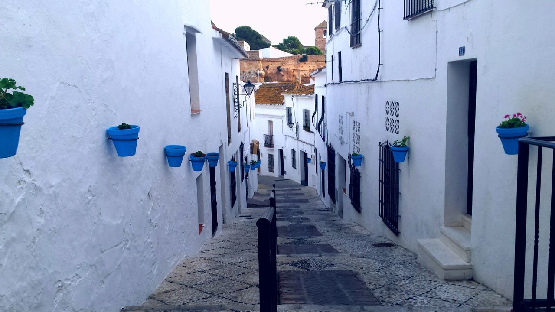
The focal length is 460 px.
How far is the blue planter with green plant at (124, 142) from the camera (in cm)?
378.5
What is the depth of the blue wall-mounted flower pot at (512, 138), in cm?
366.8
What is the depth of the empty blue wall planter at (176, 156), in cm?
557.0
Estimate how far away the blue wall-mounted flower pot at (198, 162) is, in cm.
687.5
